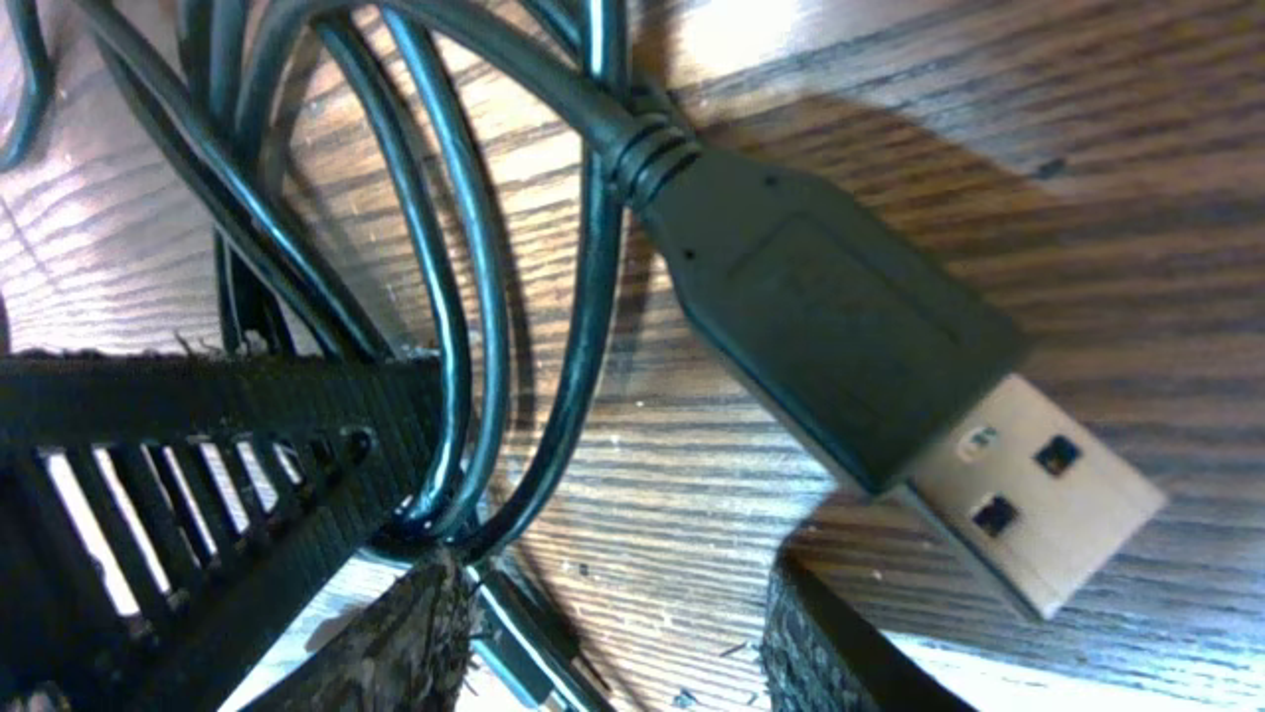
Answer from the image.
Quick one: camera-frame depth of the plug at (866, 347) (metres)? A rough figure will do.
0.06 m.

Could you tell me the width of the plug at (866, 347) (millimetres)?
20 mm.

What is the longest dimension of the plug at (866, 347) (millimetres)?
62 mm.

